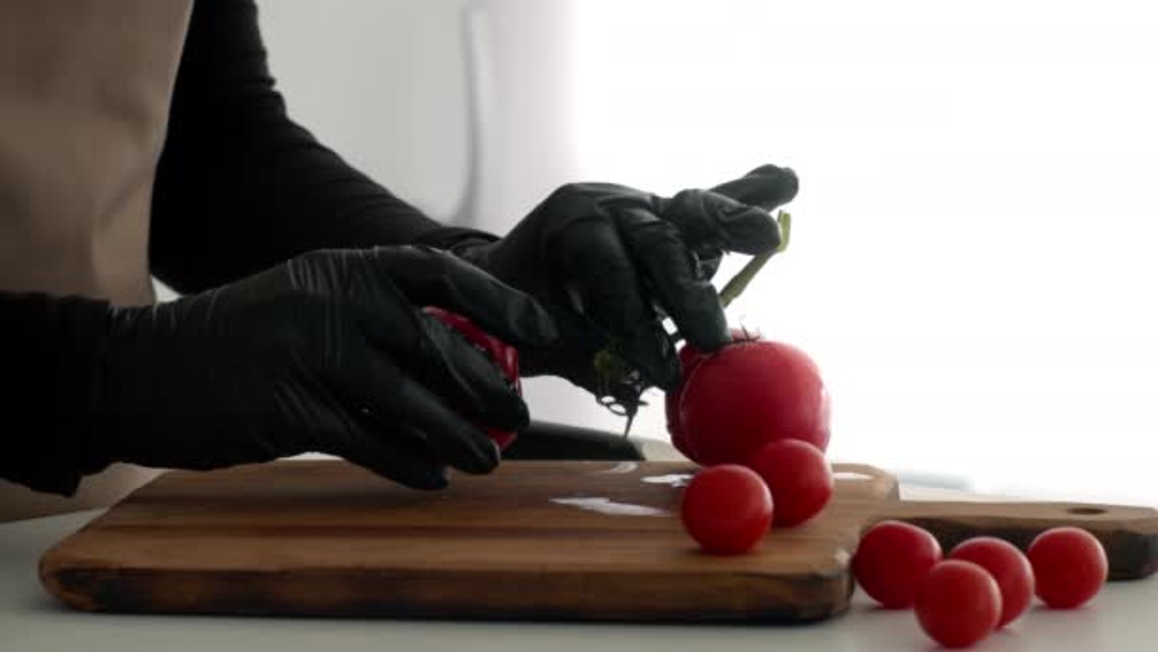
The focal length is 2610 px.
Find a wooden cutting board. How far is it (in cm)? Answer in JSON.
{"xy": [505, 546], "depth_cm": 89.2}
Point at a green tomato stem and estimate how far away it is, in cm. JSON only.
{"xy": [728, 294], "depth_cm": 108.2}
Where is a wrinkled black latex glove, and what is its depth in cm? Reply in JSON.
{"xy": [317, 368], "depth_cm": 95.0}
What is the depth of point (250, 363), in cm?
95.3
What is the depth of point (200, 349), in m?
0.96
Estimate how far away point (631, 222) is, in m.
1.02
